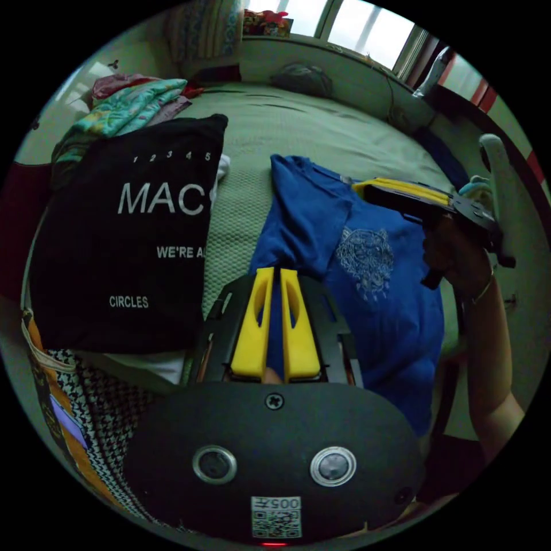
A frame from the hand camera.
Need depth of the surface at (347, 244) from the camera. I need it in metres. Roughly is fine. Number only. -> 0.32
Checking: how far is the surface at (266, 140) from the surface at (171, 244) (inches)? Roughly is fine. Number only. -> 17
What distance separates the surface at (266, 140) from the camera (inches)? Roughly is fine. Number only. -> 15
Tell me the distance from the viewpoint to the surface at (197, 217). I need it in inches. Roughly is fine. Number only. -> 9
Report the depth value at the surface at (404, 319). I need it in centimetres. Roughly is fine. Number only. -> 29
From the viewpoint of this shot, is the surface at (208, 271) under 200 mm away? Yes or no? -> no
